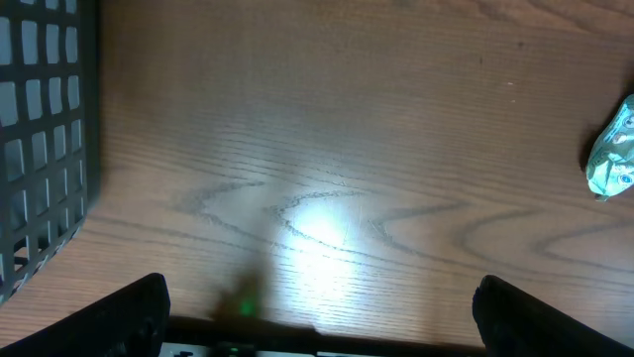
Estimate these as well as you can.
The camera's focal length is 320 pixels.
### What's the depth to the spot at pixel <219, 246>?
14.4 inches

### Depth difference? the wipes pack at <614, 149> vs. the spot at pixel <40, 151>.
3.2 inches

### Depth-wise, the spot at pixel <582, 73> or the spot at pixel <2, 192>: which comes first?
the spot at pixel <2, 192>

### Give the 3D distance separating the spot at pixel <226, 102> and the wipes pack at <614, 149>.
15.0 inches

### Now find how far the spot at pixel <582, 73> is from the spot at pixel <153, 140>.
16.9 inches

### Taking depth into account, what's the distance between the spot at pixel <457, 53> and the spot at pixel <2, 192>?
14.4 inches

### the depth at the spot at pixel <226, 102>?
12.4 inches

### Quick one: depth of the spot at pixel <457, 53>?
11.8 inches

